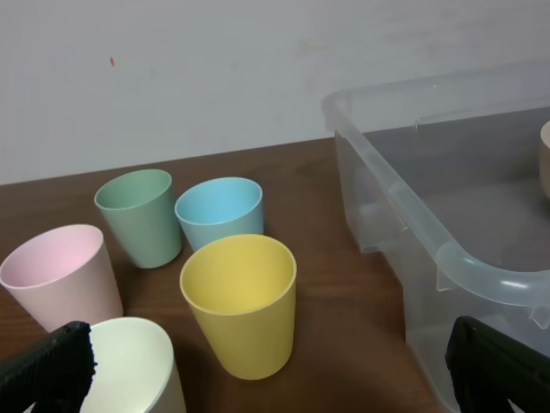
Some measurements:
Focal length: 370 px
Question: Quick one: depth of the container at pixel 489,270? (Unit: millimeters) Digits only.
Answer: 153

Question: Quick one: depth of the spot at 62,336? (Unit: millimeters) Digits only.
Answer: 82

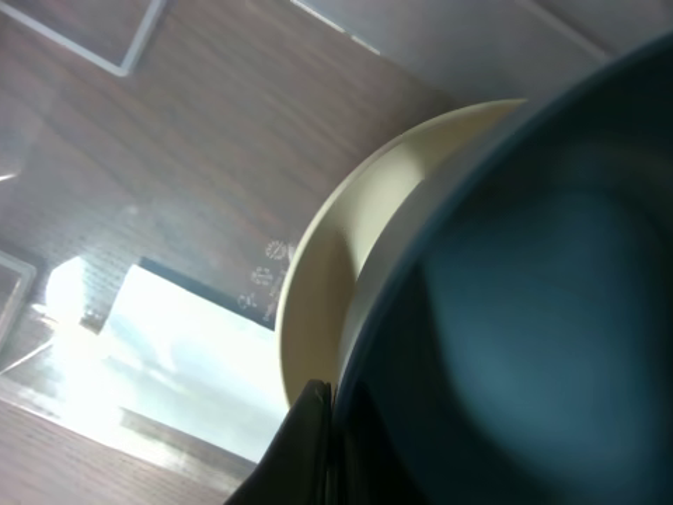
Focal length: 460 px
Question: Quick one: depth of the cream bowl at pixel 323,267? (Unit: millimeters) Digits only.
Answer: 198

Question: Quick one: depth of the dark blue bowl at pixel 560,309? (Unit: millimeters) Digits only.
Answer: 143

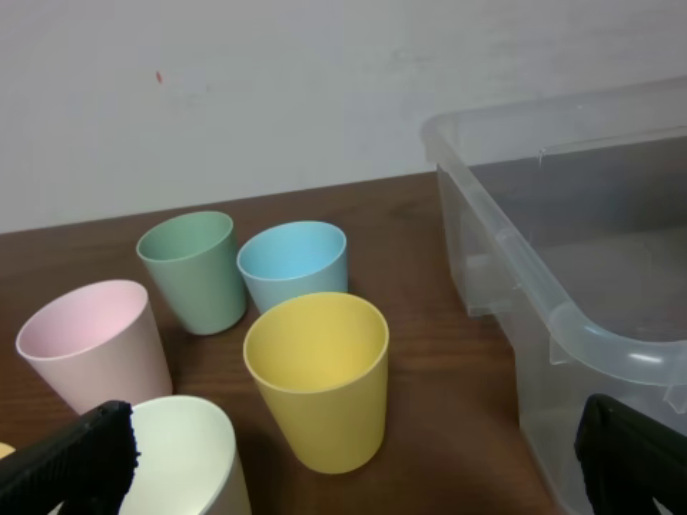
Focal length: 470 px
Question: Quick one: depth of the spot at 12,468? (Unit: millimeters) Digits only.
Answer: 66

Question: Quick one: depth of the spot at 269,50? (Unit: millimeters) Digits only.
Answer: 515

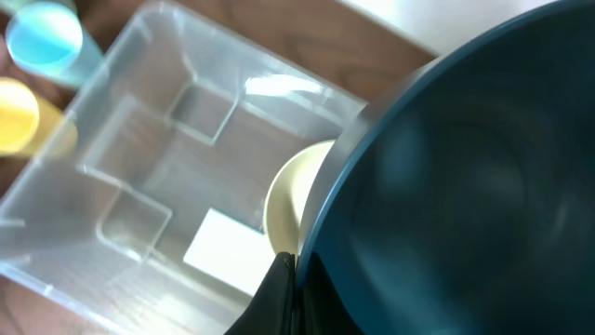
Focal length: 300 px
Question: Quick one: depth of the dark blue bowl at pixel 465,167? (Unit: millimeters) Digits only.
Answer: 136

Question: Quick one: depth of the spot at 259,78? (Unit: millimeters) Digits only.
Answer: 337

